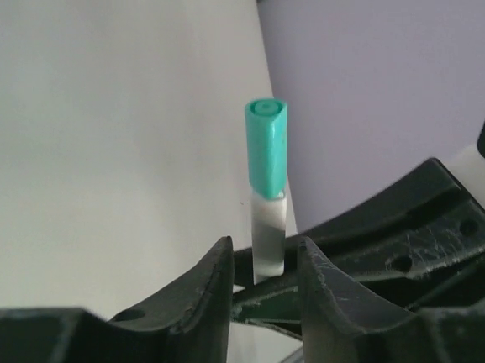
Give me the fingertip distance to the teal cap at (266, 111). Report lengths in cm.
6.4 cm.
